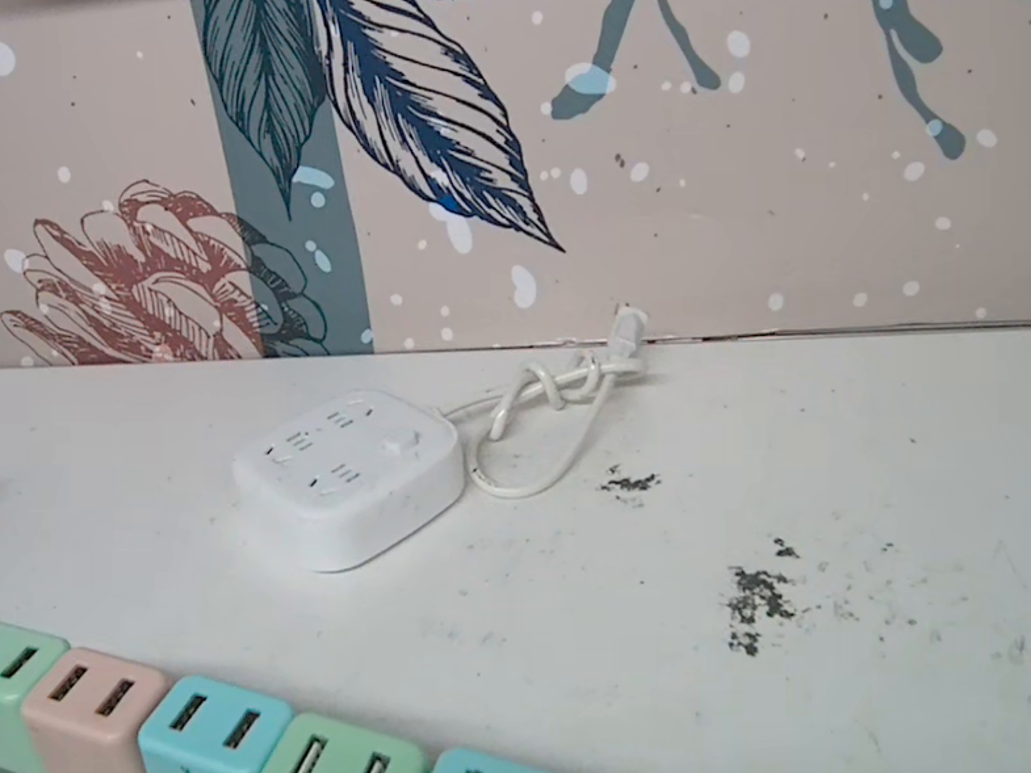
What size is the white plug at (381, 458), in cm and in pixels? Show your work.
Actual span ≈ 10.0 cm
Edge pixels: (267, 525), (447, 420)
Span in the image = √((447 - 267)² + (525 - 420)²) = 208 px
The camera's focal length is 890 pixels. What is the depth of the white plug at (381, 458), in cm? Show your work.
Distance from the camera = focal length · actual span / span in the image = 890 · 10.0 / 208 = 42.8 cm
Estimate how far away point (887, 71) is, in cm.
50.6
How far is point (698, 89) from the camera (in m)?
0.53
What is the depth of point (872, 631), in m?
0.34
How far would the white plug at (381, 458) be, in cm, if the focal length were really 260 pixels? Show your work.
Distance from the camera = focal length · actual span / span in the image = 260 · 10.0 / 208 = 12.5 cm
